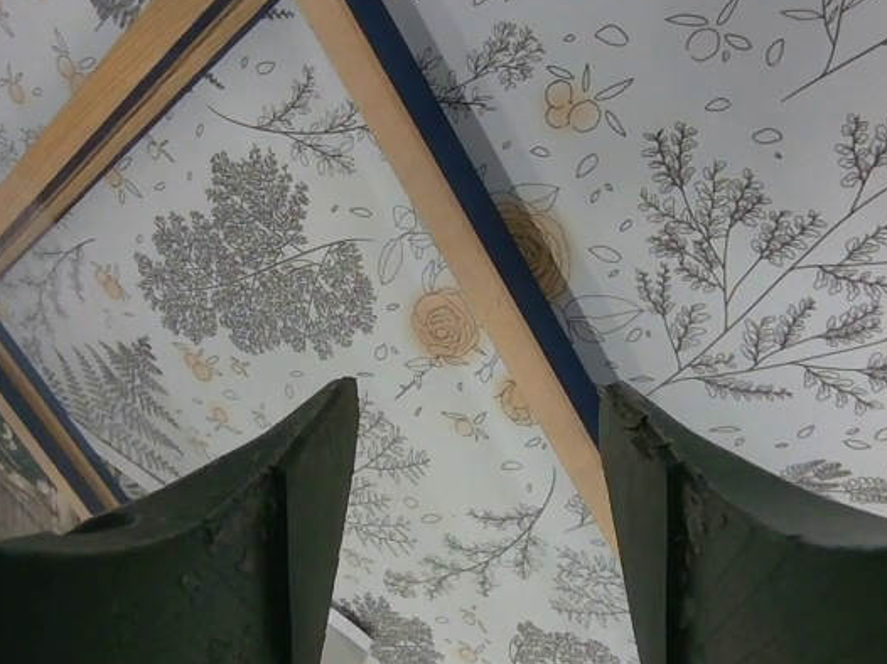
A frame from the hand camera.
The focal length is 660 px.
The along-axis distance from the fingertips to the dark blue strip at <547, 324> works out to 54 mm.
The lateral shift required before the jaws line up with the dark blue strip at <547, 324> is 23 mm right.
